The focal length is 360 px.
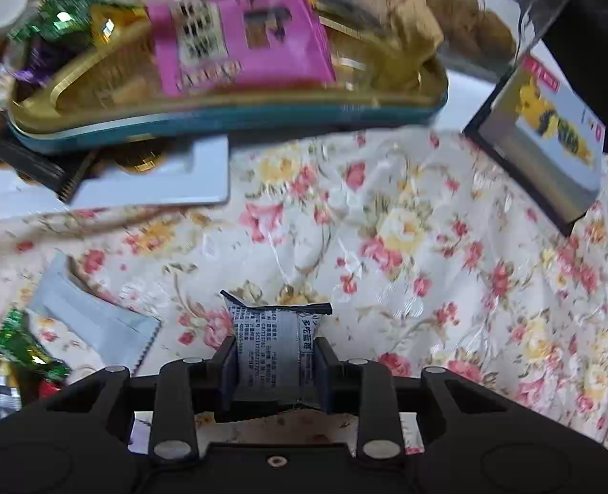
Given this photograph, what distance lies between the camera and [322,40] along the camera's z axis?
19.0 centimetres

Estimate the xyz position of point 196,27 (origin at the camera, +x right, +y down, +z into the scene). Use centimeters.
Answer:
(-5.9, -12.8, 17.0)

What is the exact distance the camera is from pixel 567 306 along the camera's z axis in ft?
0.718

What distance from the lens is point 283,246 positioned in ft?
0.656

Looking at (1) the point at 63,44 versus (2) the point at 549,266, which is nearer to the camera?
(1) the point at 63,44

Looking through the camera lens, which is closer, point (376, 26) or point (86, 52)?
point (86, 52)

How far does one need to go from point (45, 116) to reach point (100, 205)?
0.064m

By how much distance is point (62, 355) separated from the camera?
169 millimetres

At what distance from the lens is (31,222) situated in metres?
0.165

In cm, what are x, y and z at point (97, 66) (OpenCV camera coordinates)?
(-11.6, -10.6, 15.9)

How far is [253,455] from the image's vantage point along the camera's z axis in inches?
2.30

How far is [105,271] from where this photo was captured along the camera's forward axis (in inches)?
7.34

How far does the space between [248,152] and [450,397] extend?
0.175 m

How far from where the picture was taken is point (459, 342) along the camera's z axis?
200 millimetres

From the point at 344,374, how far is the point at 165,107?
159 mm

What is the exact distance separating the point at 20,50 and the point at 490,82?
0.392m

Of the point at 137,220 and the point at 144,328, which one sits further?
the point at 137,220

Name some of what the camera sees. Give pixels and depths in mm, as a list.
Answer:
- green sweet (22,346): 153 mm
- pink packet (237,43): 176 mm
- flowered cloth (416,247): 210 mm
- small grey packet (273,346): 142 mm
- pale flat wrapper (93,313): 163 mm
- gold tray (228,114): 185 mm
